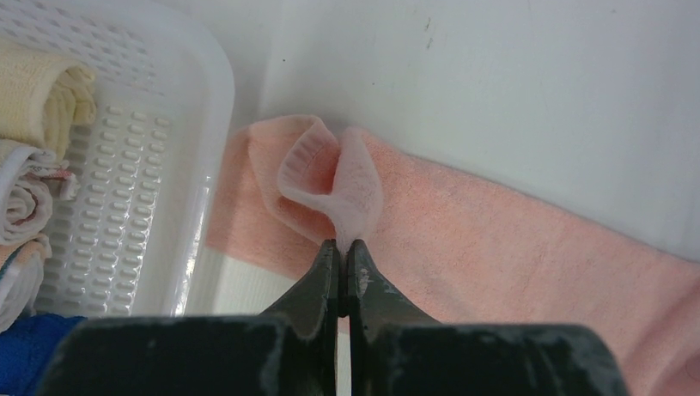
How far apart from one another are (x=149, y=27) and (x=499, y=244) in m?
0.336

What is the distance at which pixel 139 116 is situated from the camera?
10.46 inches

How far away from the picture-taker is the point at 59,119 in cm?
23.7

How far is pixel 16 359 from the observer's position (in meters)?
0.214

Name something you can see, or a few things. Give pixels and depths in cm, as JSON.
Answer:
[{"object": "white basket", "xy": [212, 70], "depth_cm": 18.3}]

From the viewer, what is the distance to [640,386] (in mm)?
430

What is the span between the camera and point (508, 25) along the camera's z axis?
348 mm

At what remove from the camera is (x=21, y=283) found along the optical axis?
221 millimetres

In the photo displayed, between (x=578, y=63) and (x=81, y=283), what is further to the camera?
(x=578, y=63)

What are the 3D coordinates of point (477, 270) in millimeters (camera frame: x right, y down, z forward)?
(126, 71, 364)

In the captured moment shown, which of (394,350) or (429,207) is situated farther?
(429,207)

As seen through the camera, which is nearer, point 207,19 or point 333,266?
point 333,266

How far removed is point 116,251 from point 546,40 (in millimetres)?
422

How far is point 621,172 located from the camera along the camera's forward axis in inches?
15.93

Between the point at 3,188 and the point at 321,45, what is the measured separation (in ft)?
0.737

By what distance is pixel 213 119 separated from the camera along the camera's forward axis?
18.4cm

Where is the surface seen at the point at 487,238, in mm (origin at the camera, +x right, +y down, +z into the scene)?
(135, 40, 363)

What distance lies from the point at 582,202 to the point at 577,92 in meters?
0.115
